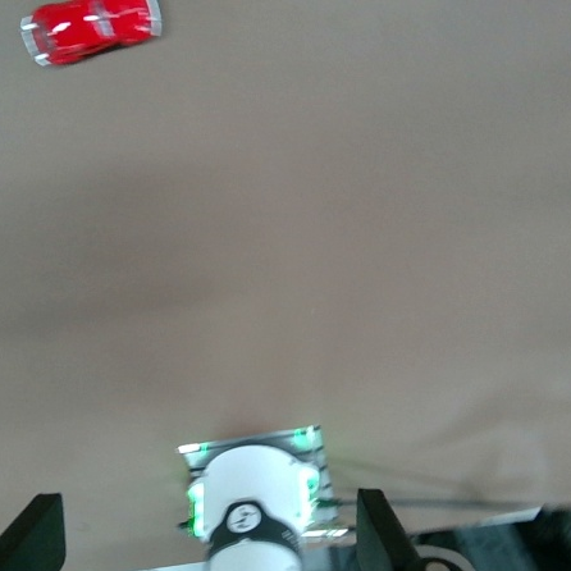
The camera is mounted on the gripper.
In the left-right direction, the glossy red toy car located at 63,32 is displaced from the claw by 147 mm to the left.
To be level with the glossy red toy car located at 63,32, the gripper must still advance 286 mm.
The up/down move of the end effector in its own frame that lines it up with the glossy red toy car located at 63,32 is 280 mm up.
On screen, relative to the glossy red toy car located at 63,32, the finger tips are lower.
